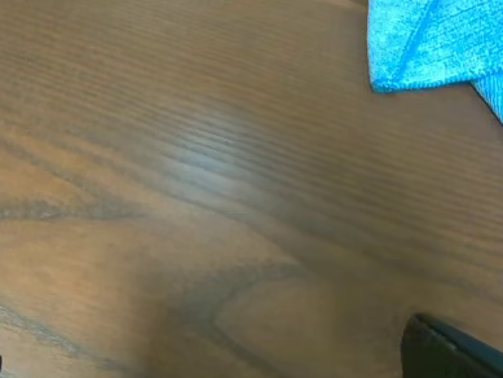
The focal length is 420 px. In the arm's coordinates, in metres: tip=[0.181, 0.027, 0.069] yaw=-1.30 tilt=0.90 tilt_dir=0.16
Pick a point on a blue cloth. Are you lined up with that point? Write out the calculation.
Blue cloth: pixel (499, 26)
Where the gripper would land, going straight down: (165, 374)
Error right in the image: about 0.187 m
Error up in the image: about 0.188 m
Image right, in the arm's axes = (cos(yaw), sin(yaw)) = (cos(-1.30), sin(-1.30)) = (0.267, -0.964)
Image up, in the arm's axes = (-sin(yaw), cos(yaw)) = (0.964, 0.267)
Move = error right * image right + error up * image up = 0.187 * (0.267, -0.964) + 0.188 * (0.964, 0.267) = (0.231, -0.130) m
Goal = tip + move = (0.181, 0.027) + (0.231, -0.130) = (0.412, -0.103) m
Length of the move = sqrt(0.231^2 + (-0.130)^2) = 0.265 m
Lined up (within 0.02 m)? 0.265 >= 0.02, so no
